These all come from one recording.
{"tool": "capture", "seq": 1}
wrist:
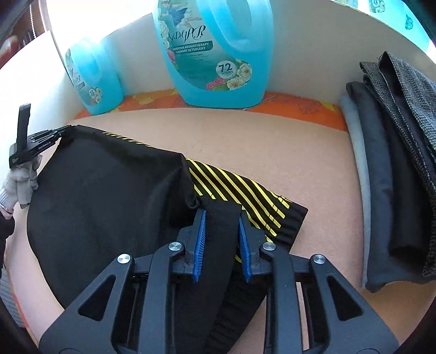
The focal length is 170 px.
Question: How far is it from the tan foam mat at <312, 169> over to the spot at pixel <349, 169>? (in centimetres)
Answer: 4.6 centimeters.

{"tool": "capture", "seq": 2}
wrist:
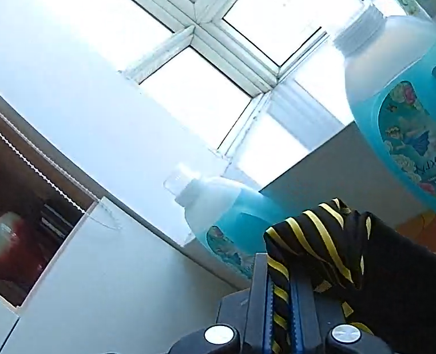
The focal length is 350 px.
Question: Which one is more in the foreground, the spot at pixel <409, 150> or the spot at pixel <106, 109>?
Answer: The spot at pixel <409, 150>.

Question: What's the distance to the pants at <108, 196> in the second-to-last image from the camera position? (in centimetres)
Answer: 14.6 centimeters.

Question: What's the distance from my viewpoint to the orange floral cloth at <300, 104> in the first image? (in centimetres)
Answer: 21.7 centimeters.

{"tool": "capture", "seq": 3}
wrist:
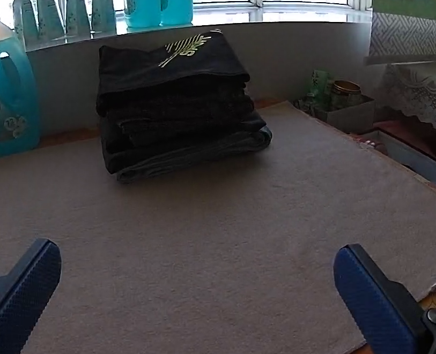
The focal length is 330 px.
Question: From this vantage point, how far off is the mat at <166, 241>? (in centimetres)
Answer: 35.0 centimeters.

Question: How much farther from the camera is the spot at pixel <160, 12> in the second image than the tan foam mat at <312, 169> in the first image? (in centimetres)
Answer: 103.3 centimeters.

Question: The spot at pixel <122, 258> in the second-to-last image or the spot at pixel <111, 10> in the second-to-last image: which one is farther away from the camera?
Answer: The spot at pixel <111, 10> in the second-to-last image.

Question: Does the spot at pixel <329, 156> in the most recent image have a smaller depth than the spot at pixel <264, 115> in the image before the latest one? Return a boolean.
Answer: True

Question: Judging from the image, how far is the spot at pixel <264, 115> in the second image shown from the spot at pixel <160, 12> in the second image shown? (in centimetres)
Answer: 54.1 centimeters.

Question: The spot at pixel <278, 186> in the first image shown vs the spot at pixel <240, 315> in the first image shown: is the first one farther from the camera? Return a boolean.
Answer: True

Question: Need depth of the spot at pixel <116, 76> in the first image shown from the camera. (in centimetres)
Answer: 30.2 centimeters.

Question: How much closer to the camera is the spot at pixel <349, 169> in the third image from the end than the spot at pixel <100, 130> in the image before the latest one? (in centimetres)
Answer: 64.7 centimeters.

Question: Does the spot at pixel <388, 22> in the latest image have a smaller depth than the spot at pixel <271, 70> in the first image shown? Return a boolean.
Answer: False

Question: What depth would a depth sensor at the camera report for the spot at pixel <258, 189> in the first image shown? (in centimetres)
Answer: 12.7 centimeters.

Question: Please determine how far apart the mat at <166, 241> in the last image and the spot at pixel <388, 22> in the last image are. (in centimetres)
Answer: 87.3 centimeters.

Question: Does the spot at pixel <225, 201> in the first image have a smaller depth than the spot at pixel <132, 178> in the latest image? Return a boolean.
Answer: True

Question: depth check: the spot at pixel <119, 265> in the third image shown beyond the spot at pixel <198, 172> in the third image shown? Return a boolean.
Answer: False

